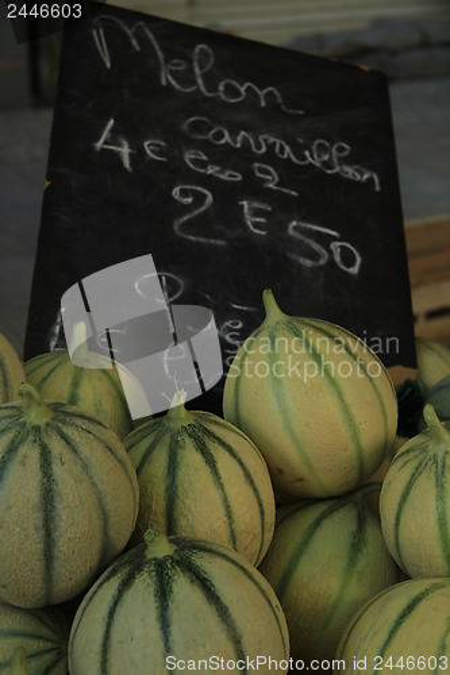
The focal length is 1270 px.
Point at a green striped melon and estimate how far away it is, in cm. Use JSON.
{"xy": [312, 404], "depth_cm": 92.5}
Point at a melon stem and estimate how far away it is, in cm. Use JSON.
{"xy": [435, 425], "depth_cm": 87.0}
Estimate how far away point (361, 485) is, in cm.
97.6
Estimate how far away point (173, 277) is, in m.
1.163
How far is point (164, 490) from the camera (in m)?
0.872
